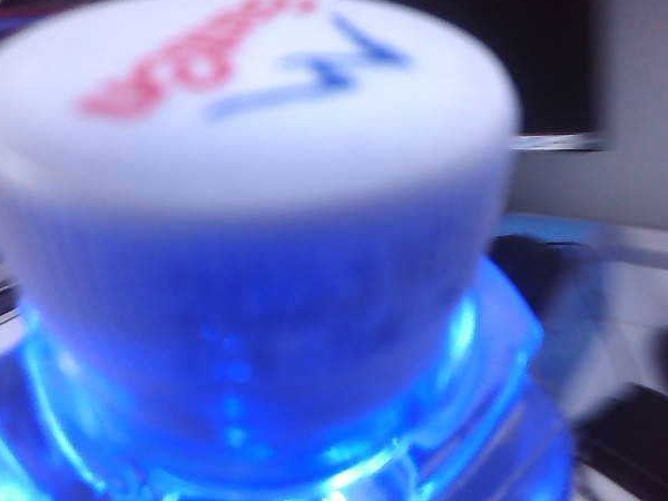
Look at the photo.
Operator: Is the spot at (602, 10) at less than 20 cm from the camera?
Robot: nope
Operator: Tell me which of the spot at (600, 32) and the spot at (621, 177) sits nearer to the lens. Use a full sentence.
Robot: For the spot at (600, 32) versus the spot at (621, 177), closer to the camera is the spot at (600, 32).
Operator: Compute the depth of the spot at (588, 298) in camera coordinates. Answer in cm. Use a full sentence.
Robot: Relative to the camera, the spot at (588, 298) sits at a depth of 41.5 cm.
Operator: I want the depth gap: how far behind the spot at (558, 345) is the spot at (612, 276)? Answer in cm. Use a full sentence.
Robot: The spot at (612, 276) is more remote from the camera than the spot at (558, 345) by 7.8 cm.
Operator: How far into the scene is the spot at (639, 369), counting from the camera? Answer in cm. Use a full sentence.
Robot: From where the picture was taken, the spot at (639, 369) is about 44.9 cm away.
